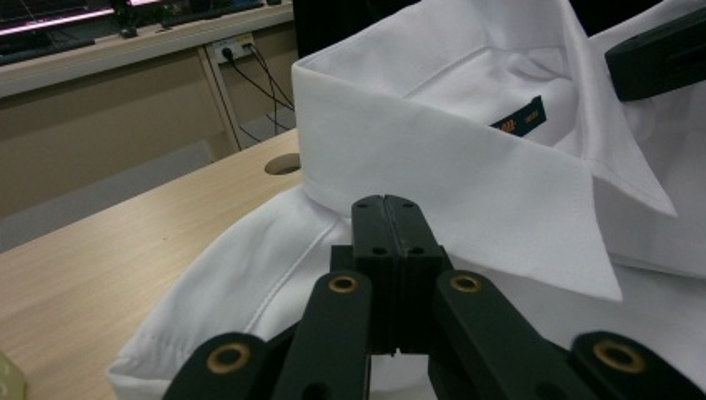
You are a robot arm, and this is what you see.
the camera and the surface at (645,79) less than 31 cm apart? (yes/no) Yes
Let me know the depth of the surface at (450,230). In cm, please. 10.0 cm
Distance from camera to the surface at (185,349): does it exceed 30 cm? (yes/no) No
